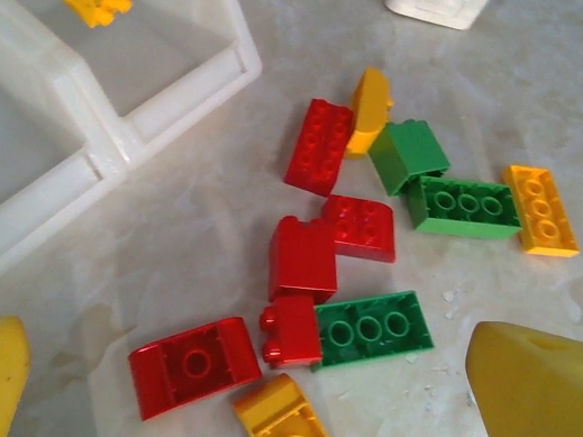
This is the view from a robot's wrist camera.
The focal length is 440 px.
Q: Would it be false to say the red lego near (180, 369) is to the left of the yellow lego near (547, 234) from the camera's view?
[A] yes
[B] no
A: B
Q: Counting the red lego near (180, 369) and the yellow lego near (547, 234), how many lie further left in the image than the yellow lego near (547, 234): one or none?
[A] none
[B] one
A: B
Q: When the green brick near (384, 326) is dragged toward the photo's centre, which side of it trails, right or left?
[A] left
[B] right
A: B
